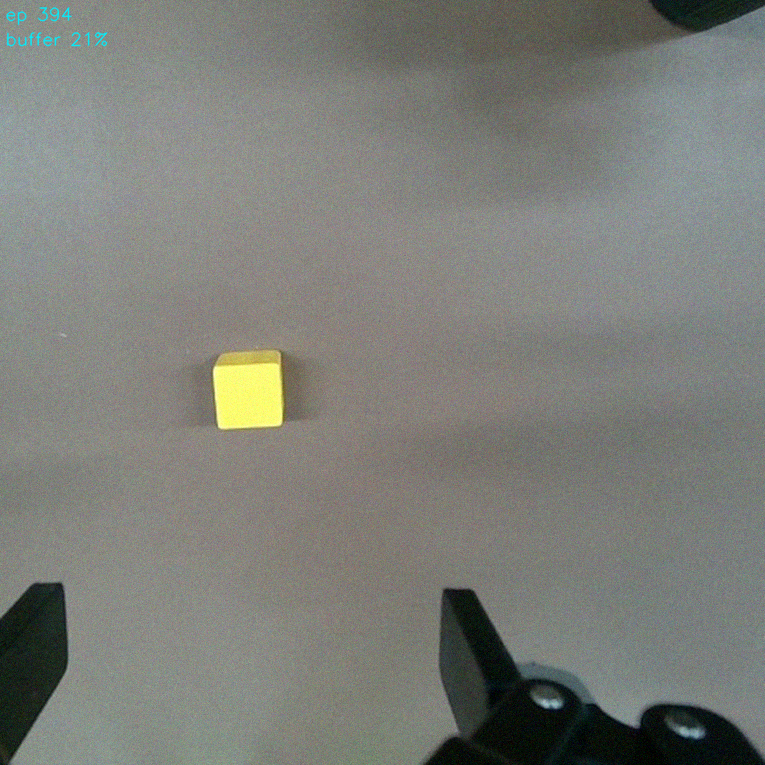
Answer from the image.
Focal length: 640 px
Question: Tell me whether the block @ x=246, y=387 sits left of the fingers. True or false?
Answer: true

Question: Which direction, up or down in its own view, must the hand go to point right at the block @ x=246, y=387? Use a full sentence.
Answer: As shown by the wrist cam, the gripper reaches the block @ x=246, y=387 in aim by moving up.

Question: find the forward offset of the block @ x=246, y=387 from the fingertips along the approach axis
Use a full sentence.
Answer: Along the gripper's pointing direction, the block @ x=246, y=387 lies ahead of the fingertips by 318 mm.

